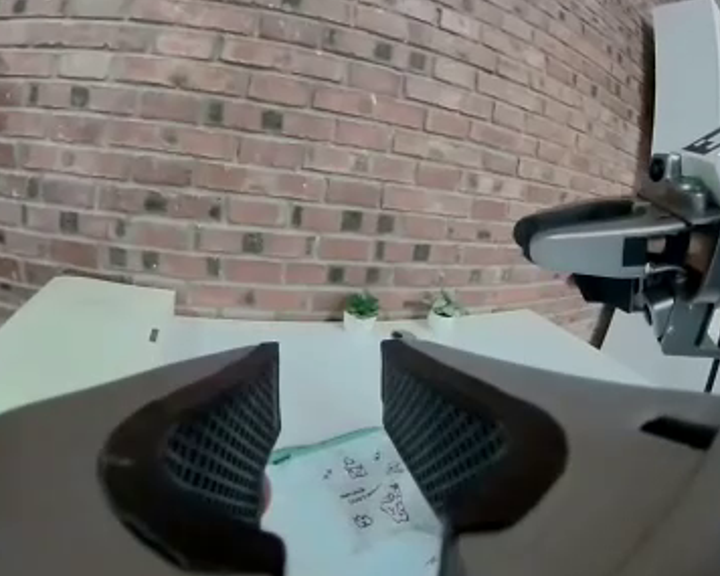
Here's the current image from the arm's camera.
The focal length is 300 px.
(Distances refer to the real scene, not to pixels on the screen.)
A straight line from the spot at pixel column 176, row 340 to the spot at pixel column 591, row 114 would be 126 cm long.
The distance separating the spot at pixel column 259, row 35 and the spot at pixel column 75, row 61 is roughly 36 cm.
Looking through the camera, the spot at pixel column 259, row 35 is about 40 cm away.
Of the two, the spot at pixel column 387, row 116 and the spot at pixel column 591, row 114, the one nearest the camera is the spot at pixel column 387, row 116.
The 3D distance between the spot at pixel column 170, row 217 and the spot at pixel column 387, row 116 comes to 47 cm.
The camera sees the spot at pixel column 603, row 104 at a depth of 75 cm.
Measured from the camera, the spot at pixel column 176, row 340 is 52 cm away.
The spot at pixel column 75, row 61 appears at a camera distance of 31 cm.
